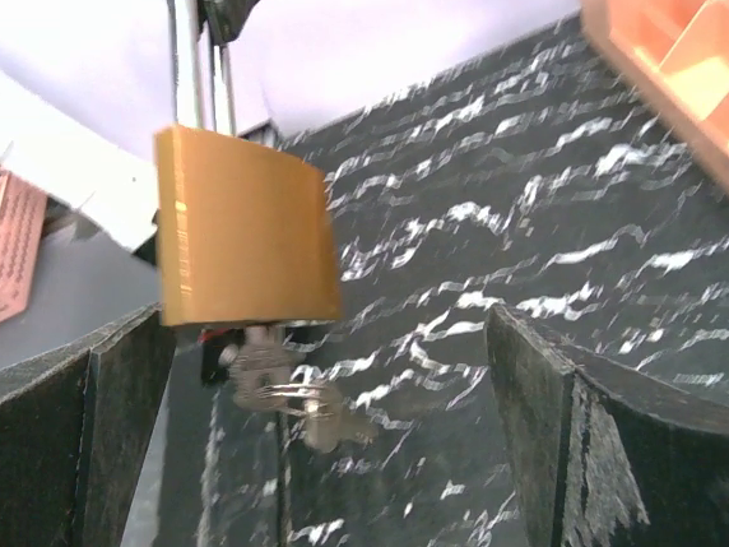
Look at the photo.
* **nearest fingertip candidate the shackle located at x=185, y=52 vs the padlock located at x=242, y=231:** The padlock
